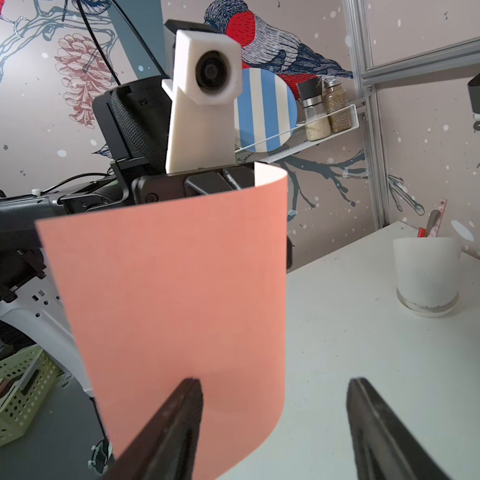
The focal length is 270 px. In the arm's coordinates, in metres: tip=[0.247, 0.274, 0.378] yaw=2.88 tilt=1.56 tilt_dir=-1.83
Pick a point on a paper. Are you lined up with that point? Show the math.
Paper: pixel (211, 295)
Going straight down, the gripper lands: below the image
Error right in the image ≈ -0.016 m
Error up in the image ≈ 0.016 m
Image right, in the arm's axes = (cos(yaw), sin(yaw)) = (cos(2.88), sin(2.88)) = (-0.966, 0.259)
Image up, in the arm's axes = (-sin(yaw), cos(yaw)) = (-0.259, -0.966)
Move = error right × image right + error up × image up = -0.016 × (-0.966, 0.259) + 0.016 × (-0.259, -0.966) = (0.011, -0.020) m
Goal = tip + move = (0.247, 0.274) + (0.011, -0.020) = (0.258, 0.254) m
Distance to move = √(0.011² + (-0.020)²) = 0.023 m
Lined up (within 0.02 m)? 0.023 ≥ 0.02, so no
